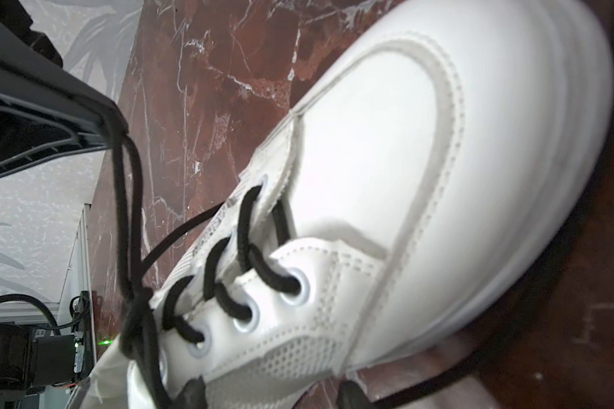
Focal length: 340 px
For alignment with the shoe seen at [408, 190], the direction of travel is right.
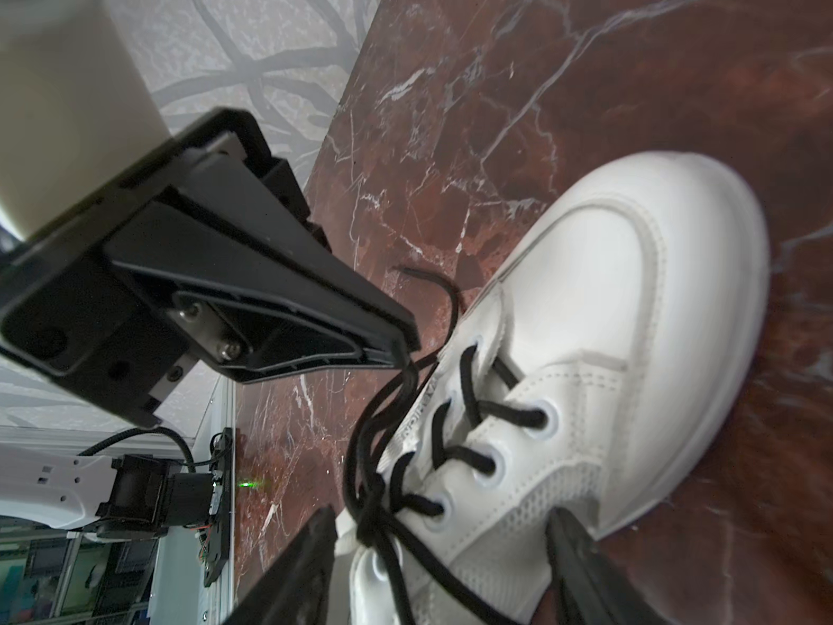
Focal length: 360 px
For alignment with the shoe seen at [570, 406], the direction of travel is right.
